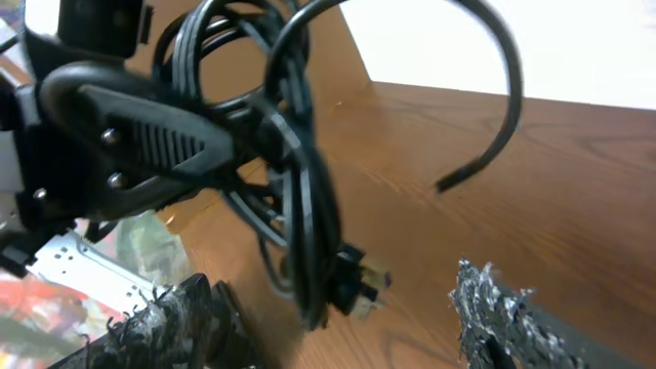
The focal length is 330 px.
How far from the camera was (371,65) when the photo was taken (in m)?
1.100

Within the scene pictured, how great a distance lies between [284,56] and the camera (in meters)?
0.135

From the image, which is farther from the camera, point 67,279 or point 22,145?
point 67,279

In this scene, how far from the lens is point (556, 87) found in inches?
25.73

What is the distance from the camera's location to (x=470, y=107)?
78.6cm

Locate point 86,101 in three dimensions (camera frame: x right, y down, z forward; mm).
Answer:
(-106, -36, 147)

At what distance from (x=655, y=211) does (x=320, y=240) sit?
21.05 inches

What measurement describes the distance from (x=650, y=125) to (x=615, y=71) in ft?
0.343

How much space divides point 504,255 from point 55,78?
53.2cm

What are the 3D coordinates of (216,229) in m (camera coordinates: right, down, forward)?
(-0.295, 0.126, 0.906)

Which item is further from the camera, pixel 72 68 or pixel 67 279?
pixel 67 279

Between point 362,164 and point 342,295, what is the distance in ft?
2.241

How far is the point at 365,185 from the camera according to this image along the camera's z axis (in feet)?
2.478

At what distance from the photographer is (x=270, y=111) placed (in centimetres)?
13.9

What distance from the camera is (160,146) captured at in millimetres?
153

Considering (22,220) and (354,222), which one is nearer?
(22,220)

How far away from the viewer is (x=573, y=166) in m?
0.541

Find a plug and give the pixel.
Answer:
(358, 279)
